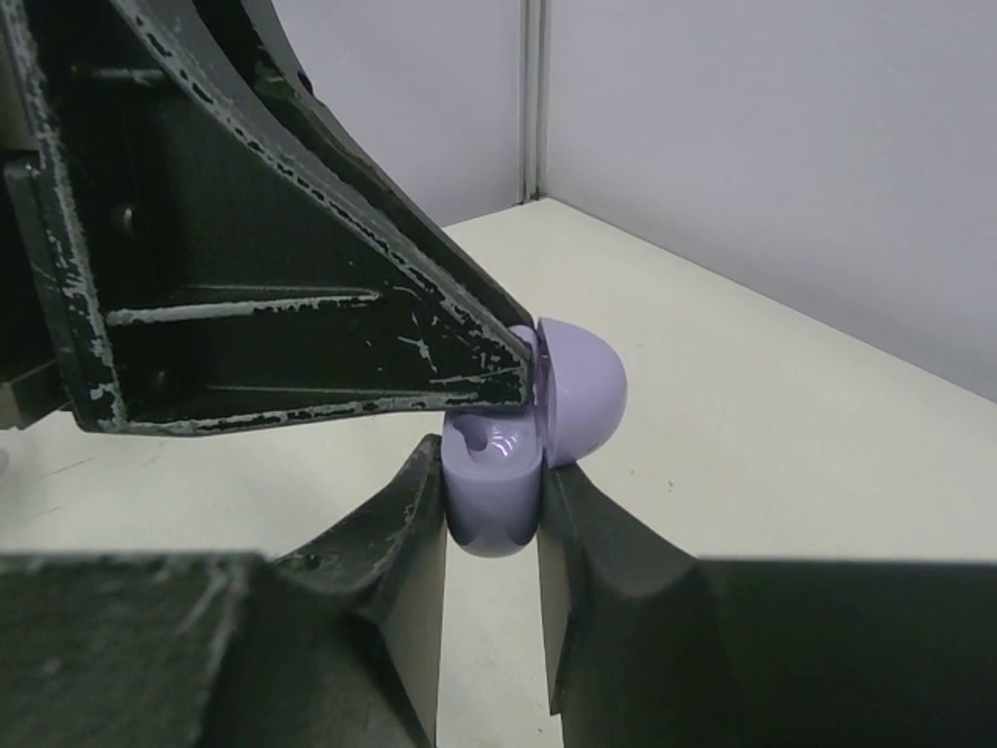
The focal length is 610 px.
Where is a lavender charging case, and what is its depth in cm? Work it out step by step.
Position in the image: (496, 452)
Endpoints: (451, 526), (596, 337)
Apparent span = √((596 − 451)² + (526 − 337)²) = 238 px
True span ≈ 4.8 cm
Distance from the camera = focal length × true span ÷ apparent span = 610 × 4.8 ÷ 238 = 12.3 cm
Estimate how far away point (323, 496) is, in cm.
42.4
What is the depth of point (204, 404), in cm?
11.9
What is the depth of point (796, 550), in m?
0.386
